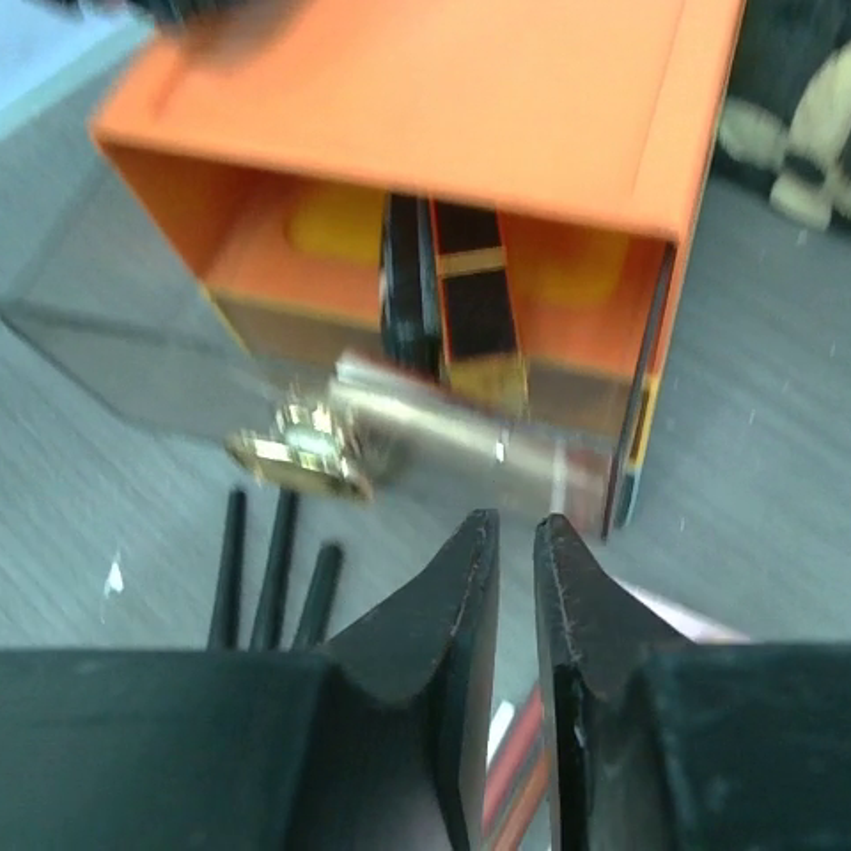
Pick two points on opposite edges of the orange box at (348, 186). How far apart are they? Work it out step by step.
Actual size ≈ 16.0 cm
Edge pixels: (93, 131), (685, 260)
Apparent size = sqrt((685 - 93)^2 + (260 - 131)^2) = 606 px
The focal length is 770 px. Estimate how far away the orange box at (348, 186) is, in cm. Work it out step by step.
Depth = focal length * actual size / apparent size = 770 * 16.0 / 606 = 20.3 cm
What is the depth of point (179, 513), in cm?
39.1
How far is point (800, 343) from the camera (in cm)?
41.5
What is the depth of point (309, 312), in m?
0.263
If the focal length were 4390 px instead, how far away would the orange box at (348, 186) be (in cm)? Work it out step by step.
Depth = focal length * actual size / apparent size = 4390 * 16.0 / 606 = 115.9 cm
